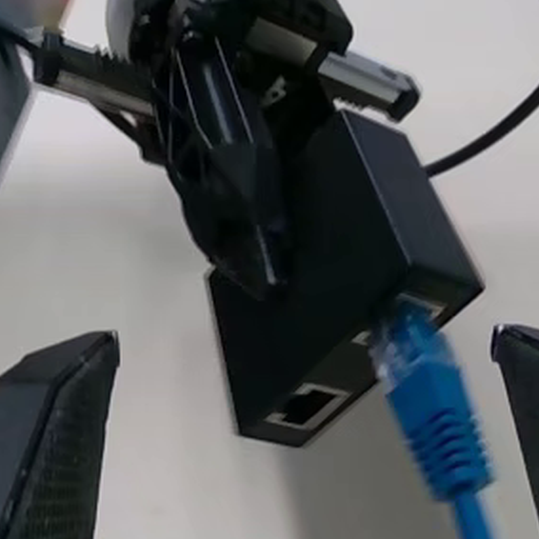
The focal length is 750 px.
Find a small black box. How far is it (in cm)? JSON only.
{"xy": [376, 239], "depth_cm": 13.7}
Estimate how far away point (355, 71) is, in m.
0.20
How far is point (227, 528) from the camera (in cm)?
23.0
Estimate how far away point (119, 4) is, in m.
0.20
